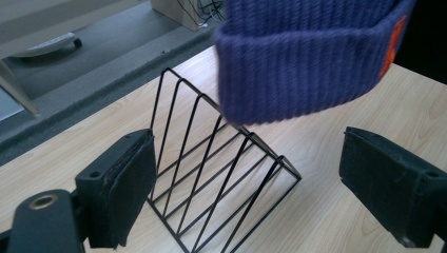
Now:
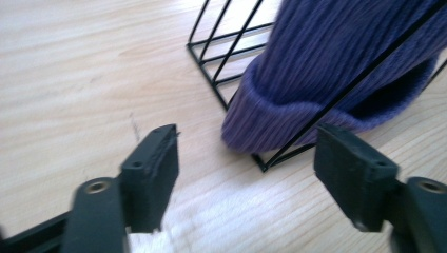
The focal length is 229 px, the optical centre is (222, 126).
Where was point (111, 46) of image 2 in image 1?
hidden
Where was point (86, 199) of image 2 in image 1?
on the gripper
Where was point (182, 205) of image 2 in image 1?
out of view
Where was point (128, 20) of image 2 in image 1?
hidden
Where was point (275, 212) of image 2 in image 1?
out of view
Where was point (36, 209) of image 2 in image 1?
out of view
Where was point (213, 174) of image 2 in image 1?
out of view
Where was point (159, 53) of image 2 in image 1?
hidden
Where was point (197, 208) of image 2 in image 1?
out of view
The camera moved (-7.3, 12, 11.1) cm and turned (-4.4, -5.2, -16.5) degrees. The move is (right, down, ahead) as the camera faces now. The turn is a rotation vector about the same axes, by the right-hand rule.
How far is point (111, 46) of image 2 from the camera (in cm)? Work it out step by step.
Match in image 1: hidden, so can't triangulate
Depth by eye ≈ 24.1 cm
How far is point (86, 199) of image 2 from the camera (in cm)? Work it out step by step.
Match in image 1: it moves with the camera, so can't triangulate
Depth by eye ≈ 6.1 cm
